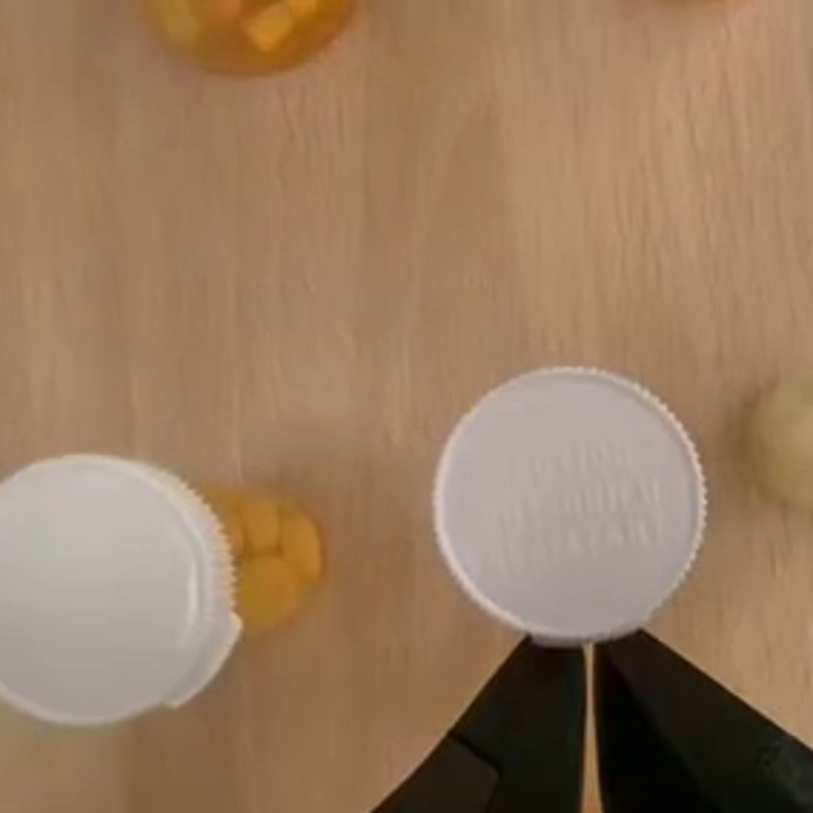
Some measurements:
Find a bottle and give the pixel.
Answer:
<568, 502>
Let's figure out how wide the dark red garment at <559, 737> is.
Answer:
This photo doesn't show any dark red garment.
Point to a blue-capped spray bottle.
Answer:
I don't see any blue-capped spray bottle in this image.
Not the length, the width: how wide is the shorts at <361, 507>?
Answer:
This photo doesn't show any shorts.
